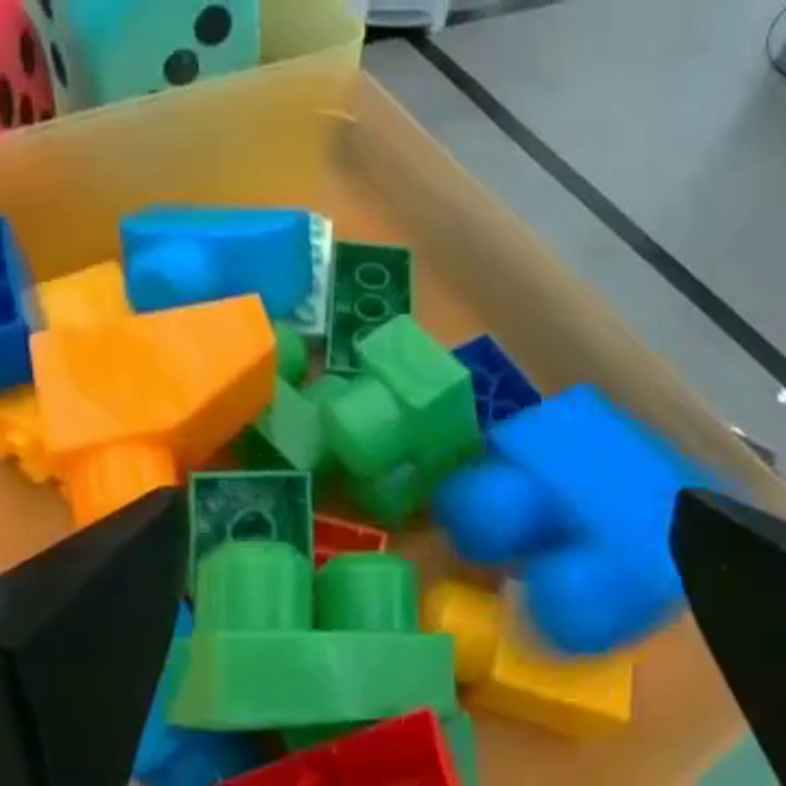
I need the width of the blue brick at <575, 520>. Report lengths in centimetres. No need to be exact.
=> About 7cm.
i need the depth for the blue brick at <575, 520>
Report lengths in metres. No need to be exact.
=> I'd say 0.19m.
